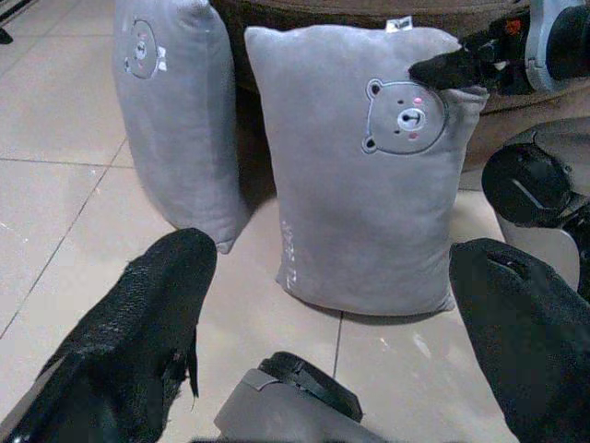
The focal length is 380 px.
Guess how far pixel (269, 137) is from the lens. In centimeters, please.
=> Around 48.9cm
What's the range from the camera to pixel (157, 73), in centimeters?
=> Around 49.1cm
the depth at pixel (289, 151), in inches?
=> Around 18.1in
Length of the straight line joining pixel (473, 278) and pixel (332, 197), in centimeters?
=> Around 36.0cm
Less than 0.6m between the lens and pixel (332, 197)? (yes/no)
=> Yes
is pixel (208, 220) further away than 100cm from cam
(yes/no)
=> No
